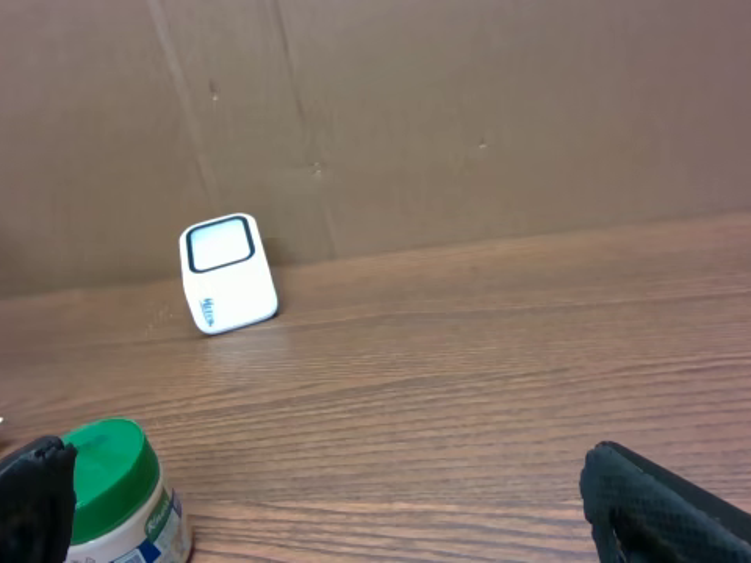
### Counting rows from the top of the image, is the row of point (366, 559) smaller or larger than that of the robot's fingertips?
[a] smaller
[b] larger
[b] larger

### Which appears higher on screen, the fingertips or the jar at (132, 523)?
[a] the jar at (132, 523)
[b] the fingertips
[b] the fingertips

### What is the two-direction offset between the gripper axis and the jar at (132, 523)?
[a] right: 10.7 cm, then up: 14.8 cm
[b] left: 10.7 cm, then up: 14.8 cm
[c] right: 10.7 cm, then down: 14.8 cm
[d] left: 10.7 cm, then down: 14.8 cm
[d] left: 10.7 cm, then down: 14.8 cm

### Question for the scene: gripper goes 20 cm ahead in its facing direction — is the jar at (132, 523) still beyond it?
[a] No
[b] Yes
[a] No

